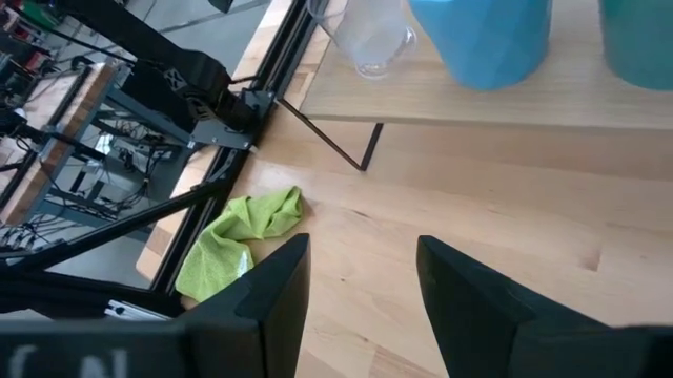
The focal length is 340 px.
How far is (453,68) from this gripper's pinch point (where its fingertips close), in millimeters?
203

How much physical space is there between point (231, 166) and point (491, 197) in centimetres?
45.1

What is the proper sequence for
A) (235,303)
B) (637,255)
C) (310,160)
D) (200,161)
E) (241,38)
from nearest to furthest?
(235,303) < (637,255) < (310,160) < (200,161) < (241,38)

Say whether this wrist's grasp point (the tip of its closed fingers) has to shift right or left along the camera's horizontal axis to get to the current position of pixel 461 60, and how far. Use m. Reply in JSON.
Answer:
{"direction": "right", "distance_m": 0.080}

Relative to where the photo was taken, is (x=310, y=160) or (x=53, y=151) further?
(x=53, y=151)

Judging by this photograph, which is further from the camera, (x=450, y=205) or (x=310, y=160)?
(x=310, y=160)

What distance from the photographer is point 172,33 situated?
137.06 inches

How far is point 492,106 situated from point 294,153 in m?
0.377

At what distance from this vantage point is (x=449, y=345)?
0.083 meters

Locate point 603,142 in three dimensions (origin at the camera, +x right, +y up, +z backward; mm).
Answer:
(263, 45, -335)

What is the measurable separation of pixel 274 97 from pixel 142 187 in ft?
6.346

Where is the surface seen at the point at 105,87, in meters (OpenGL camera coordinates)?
(-1.066, 0.461, -1.567)

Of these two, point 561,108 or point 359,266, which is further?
point 359,266

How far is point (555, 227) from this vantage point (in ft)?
1.076

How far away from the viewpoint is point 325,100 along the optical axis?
0.363 meters

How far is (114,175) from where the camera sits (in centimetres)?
253.4

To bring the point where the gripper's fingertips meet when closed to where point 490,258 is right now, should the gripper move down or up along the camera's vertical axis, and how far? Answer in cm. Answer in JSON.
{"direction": "down", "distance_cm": 5.5}

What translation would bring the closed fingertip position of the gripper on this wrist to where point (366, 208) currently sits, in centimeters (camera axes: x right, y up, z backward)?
(3.0, -1.0, -35.0)

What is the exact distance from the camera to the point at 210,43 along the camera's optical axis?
285.6 cm

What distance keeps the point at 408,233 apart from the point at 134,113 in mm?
1867

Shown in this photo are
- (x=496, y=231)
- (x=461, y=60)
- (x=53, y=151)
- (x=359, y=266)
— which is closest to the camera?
(x=461, y=60)

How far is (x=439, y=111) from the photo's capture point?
11.04 inches

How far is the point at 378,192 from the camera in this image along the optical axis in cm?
45.9

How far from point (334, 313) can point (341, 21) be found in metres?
0.326

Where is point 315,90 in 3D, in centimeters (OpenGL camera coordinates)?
(-2.2, 10.6, -37.7)

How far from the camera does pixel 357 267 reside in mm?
431

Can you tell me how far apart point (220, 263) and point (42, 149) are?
1511 millimetres
